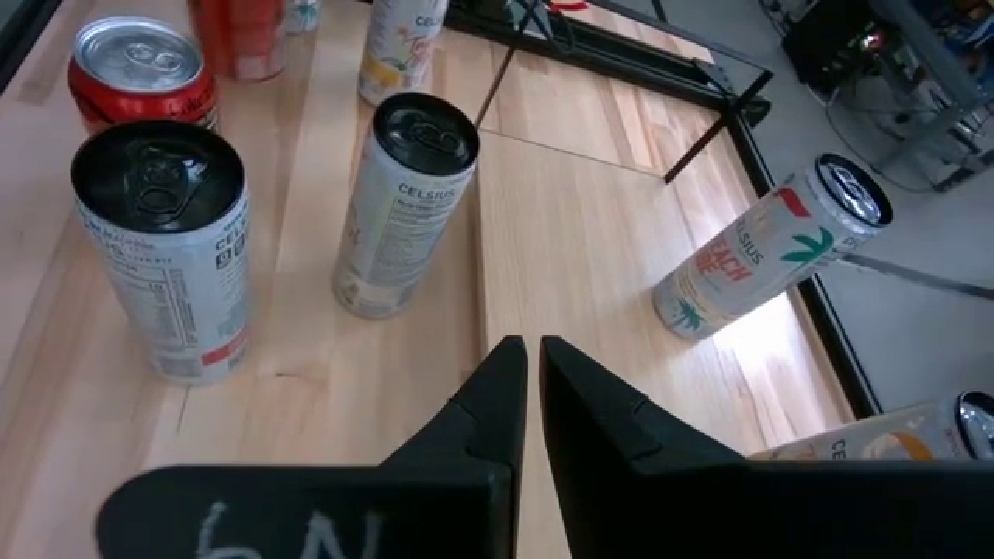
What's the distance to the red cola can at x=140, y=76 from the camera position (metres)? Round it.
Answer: It's roughly 0.24 metres from the lens.
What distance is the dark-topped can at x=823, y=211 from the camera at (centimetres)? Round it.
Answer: About 28 centimetres from the camera.
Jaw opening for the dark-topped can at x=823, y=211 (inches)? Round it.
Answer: Maybe 2 inches.
